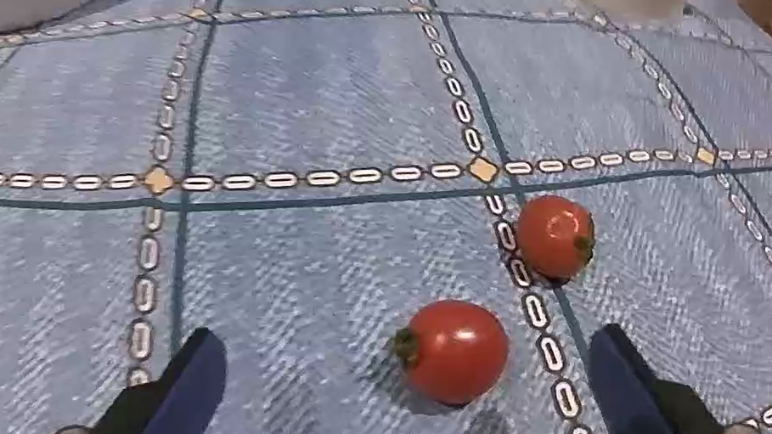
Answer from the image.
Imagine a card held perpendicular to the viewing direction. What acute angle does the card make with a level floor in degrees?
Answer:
Roughly 39°.
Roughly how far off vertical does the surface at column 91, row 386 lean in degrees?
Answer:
Roughly 90°.
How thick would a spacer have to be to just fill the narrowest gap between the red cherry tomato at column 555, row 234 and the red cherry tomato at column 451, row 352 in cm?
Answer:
Roughly 3.9 cm.
